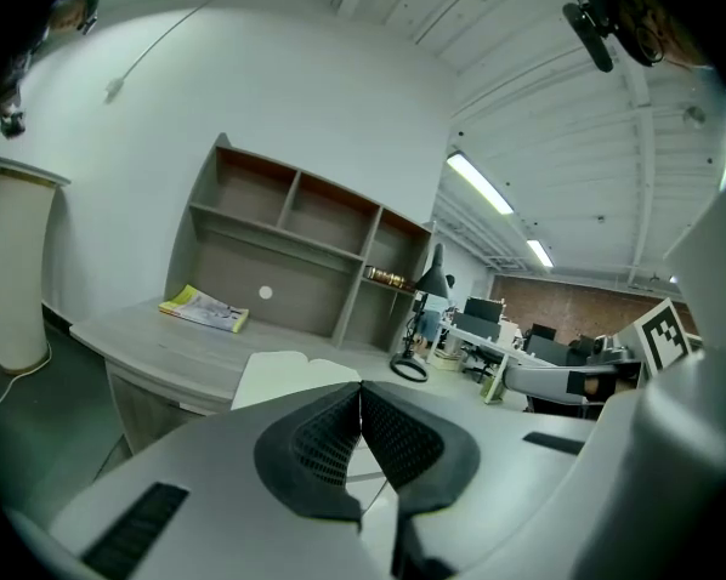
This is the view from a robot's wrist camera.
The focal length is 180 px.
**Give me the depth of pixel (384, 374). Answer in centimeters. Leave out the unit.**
55.4

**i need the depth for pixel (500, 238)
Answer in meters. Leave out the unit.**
3.353

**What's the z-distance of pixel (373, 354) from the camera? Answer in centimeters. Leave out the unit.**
70.6

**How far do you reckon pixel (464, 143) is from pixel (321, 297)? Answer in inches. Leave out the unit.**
96.5

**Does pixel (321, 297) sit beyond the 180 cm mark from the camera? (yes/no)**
No

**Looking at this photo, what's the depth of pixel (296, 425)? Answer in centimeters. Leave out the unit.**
5.6

